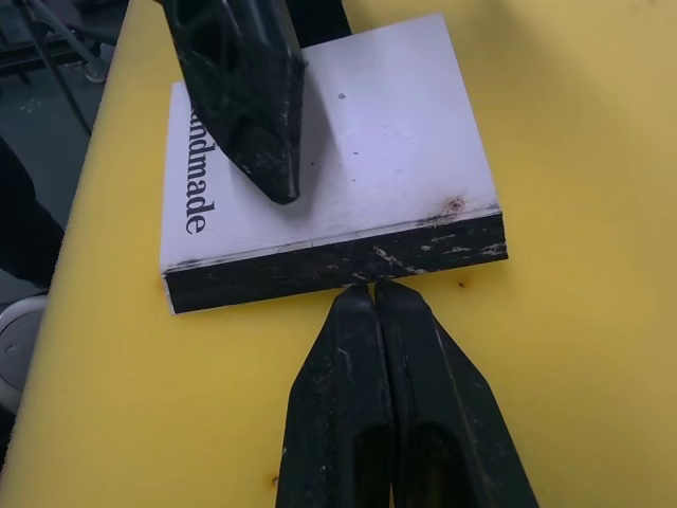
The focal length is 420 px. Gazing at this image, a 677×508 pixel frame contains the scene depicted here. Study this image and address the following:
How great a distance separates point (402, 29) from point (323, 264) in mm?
73

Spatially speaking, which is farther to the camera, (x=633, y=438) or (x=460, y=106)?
(x=460, y=106)

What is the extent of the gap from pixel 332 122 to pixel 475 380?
75mm

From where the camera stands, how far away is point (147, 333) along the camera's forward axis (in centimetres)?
11.0

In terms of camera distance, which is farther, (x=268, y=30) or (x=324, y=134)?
(x=324, y=134)

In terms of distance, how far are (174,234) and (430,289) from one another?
6.5 centimetres

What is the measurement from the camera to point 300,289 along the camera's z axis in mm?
101

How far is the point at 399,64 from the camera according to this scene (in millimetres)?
114

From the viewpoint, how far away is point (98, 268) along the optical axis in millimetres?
124

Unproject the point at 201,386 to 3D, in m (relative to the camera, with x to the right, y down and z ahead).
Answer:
(-0.033, 0.034, 0.099)

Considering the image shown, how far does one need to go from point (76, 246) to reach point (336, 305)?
0.314 feet

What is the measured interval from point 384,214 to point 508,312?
38 mm

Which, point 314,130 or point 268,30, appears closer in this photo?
point 268,30

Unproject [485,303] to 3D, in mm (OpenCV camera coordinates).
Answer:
(36, 13, 100)

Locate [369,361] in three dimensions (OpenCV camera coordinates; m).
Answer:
(0.005, 0.018, 0.066)

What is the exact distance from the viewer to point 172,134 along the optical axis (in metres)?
0.117

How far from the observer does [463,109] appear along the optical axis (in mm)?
106

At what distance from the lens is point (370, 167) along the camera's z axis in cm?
10.4

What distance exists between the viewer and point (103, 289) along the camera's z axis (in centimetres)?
12.0

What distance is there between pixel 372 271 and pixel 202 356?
0.158 ft

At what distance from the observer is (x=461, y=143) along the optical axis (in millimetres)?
103
